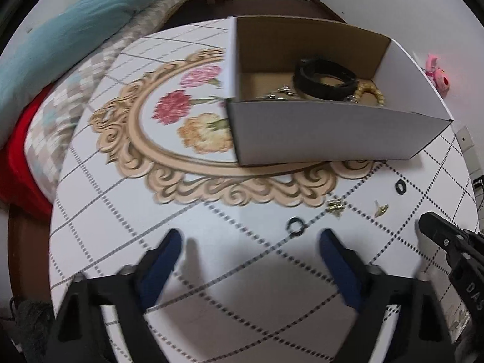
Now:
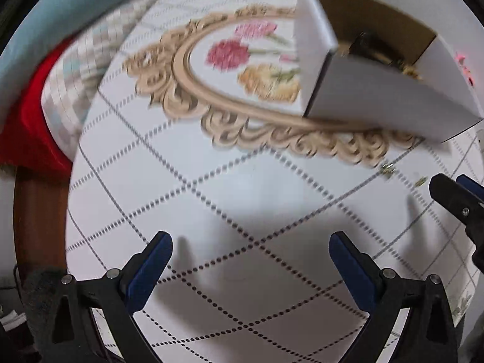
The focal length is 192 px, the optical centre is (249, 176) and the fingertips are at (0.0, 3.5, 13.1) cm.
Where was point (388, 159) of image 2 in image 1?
[337, 195]
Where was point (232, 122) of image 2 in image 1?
[171, 178]
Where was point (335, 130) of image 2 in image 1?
[271, 174]
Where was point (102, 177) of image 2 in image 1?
[74, 226]
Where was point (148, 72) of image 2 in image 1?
[108, 128]
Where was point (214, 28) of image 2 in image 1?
[165, 78]
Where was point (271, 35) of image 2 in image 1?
[214, 80]
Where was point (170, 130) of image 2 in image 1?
[123, 186]
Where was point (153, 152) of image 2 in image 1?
[110, 206]
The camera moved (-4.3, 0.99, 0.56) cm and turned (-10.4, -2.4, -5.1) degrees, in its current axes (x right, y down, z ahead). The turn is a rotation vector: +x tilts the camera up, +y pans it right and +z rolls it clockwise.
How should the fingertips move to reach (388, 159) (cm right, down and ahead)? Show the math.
Match in image 1: (337, 195)
Lens distortion: too large to triangulate
Estimated depth: about 13.0 cm
Right of the camera: about 11.6 cm
Down from the camera: about -1.5 cm
From the fingertips = (right, down, depth) - fingertips = (11.6, -1.5, 13.0) - (0.0, 3.5, 13.1) = (11.6, -5.0, -0.1) cm
Between the fingers? no
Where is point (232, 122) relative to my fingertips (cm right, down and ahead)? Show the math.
Match in image 1: (171, 178)
Lens distortion: too large to triangulate
Estimated depth: about 14.1 cm
Right of the camera = (x - centre x) * depth / focal length = (232 - 249) * 14.1 / 192 = -1.2 cm
Down from the camera = (y - centre y) * depth / focal length = (122 - 176) * 14.1 / 192 = -4.0 cm
From the fingertips = (right, down, depth) - fingertips = (-1.2, -4.0, 14.1) - (0.0, 3.5, 13.1) = (-1.2, -7.5, 1.0) cm
Between the fingers? no
